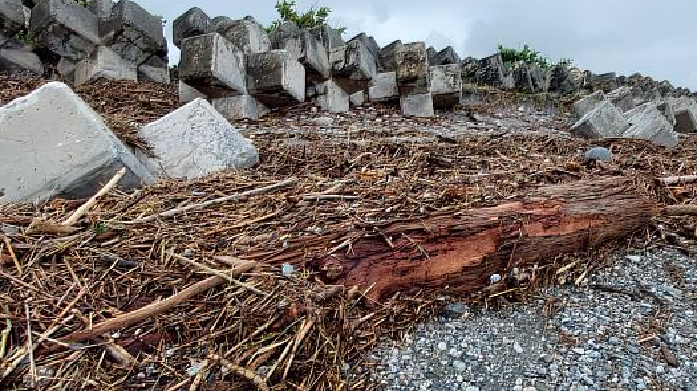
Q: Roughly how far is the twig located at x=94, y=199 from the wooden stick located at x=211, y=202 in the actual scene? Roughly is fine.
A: 0.7 m.
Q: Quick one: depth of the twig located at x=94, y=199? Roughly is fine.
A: 3.6 m.
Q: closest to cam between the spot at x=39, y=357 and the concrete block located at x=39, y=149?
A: The spot at x=39, y=357.
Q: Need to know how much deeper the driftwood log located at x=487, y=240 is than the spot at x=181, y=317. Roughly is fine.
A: 0.9 m.
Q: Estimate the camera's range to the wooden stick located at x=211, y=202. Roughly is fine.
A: 3.8 m.
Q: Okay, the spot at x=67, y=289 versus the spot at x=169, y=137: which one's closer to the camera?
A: The spot at x=67, y=289.
